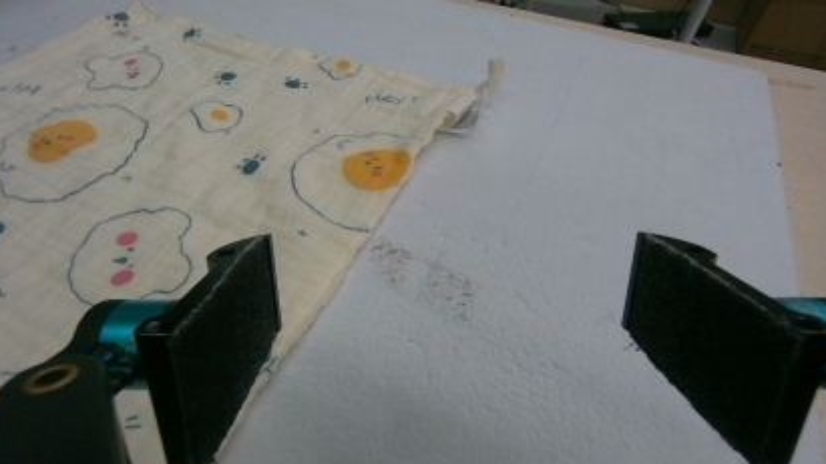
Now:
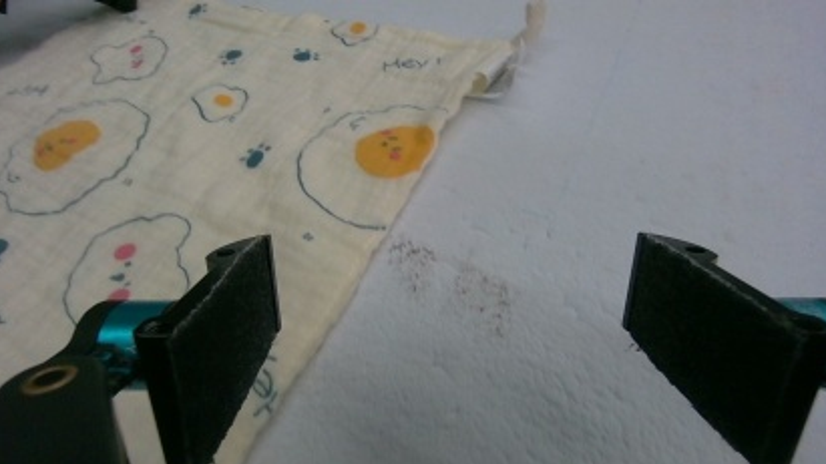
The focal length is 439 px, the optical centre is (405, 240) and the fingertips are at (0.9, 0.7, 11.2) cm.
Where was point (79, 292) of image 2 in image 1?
[82, 271]
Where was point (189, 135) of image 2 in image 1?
[188, 142]
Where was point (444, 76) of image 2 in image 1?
[419, 112]
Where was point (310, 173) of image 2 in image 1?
[302, 182]
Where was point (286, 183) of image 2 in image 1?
[281, 189]
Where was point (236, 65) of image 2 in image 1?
[230, 85]
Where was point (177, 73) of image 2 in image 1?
[174, 87]
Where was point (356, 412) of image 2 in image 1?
[344, 377]
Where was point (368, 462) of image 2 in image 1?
[355, 418]
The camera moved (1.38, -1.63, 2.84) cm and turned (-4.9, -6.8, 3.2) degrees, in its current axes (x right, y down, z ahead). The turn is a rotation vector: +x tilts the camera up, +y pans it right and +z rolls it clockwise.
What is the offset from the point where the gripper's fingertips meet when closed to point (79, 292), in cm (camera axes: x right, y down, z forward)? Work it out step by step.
Match in image 1: (82, 271)
Lens distortion: small
With the camera's turn undone = (82, 271) rotated by (4.9, 6.8, -3.2) degrees = (158, 248)
Disparity in x = 158 - 79 = 79 px
Pixels from centre = 158 - 405 = -247 px
Depth = (focal length · move right - pixels from centre · move ahead) / disparity = (439 · 1.38 - (-247) · 2.84) / 79 = (605.82 - (-701.48)) / 79 = 1307.3 / 79 = 16.5 cm
Right of the camera ≈ -12.4 cm
Down from the camera ≈ 2.0 cm
Offset = (right, down, depth) - fingertips = (-12.4, 2.0, 16.5) - (0.9, 0.7, 11.2) = (-13.3, 1.3, 5.3) cm
Is that point where the fingertips would close? no
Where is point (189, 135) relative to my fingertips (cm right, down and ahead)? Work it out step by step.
Match in image 1: (188, 142)
Lens distortion: small
With the camera's turn undone = (188, 142) rotated by (4.9, 6.8, -3.2) degrees = (240, 118)
Disparity in x = 240 - 189 = 51 px
Pixels from centre = 240 - 405 = -165 px
Depth = (focal length · move right - pixels from centre · move ahead) / disparity = (439 · 1.38 - (-165) · 2.84) / 51 = (605.82 - (-468.6)) / 51 = 1074.42 / 51 = 21.1 cm
Right of the camera = (x - centre x) · depth / focal length = (189 - 405) · 21.1 / 439 = -10.4 cm
Down from the camera = (y - centre y) · depth / focal length = (135 - 240) · 21.1 / 439 = -5.0 cm
Offset = (right, down, depth) - fingertips = (-10.4, -5.0, 21.1) - (0.9, 0.7, 11.2) = (-11.3, -5.7, 9.9) cm
Is that point where the fingertips would close? no
